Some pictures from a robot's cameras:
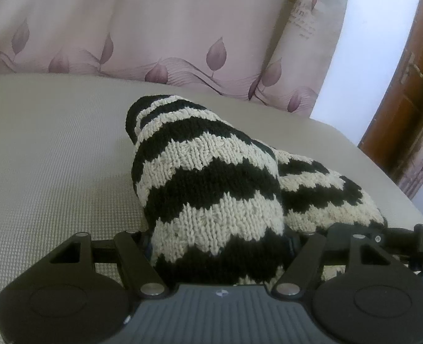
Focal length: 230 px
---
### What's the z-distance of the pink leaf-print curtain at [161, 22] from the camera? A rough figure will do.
42 centimetres.

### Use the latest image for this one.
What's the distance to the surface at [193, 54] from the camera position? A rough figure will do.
51 centimetres.

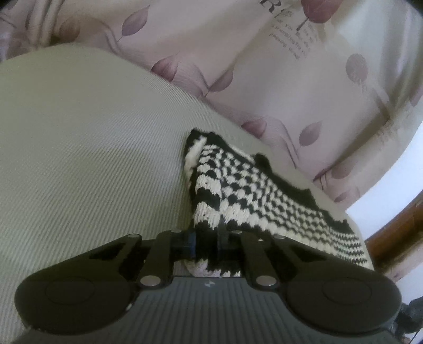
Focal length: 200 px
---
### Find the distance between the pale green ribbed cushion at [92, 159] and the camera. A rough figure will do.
17 centimetres.

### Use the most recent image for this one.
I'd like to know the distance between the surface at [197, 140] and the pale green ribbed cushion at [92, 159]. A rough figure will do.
14 centimetres.

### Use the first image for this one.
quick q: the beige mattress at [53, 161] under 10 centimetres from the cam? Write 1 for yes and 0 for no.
0

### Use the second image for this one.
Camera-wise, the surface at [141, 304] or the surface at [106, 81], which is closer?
The surface at [141, 304].

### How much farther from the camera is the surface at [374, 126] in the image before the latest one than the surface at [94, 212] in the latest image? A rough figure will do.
73 centimetres.

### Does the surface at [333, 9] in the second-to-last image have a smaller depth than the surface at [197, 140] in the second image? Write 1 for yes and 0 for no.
0

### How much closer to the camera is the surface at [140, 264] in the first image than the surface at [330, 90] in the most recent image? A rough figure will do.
30 centimetres.

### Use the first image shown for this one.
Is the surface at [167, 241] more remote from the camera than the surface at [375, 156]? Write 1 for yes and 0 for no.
0

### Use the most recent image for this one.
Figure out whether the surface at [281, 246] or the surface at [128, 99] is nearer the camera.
The surface at [281, 246].

